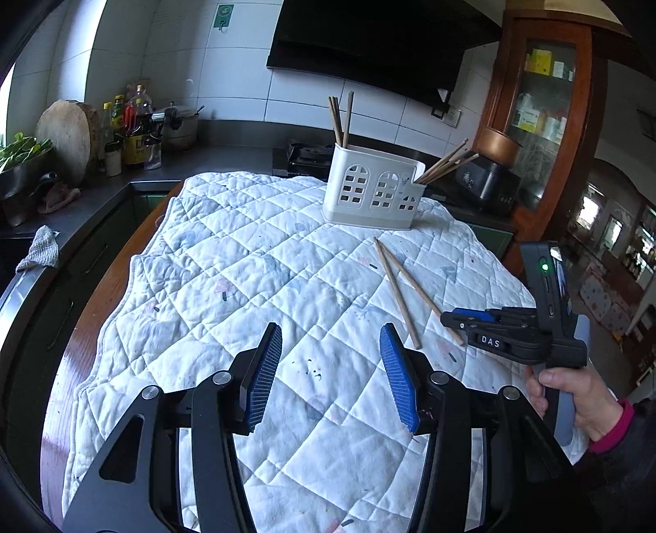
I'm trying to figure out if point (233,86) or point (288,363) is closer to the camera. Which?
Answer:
point (288,363)
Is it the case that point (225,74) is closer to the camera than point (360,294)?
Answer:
no
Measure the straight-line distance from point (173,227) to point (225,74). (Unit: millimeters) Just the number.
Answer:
905
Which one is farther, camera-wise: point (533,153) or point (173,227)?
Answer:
point (533,153)
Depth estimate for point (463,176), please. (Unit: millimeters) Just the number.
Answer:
1024
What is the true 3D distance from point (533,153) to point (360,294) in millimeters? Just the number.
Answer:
1317
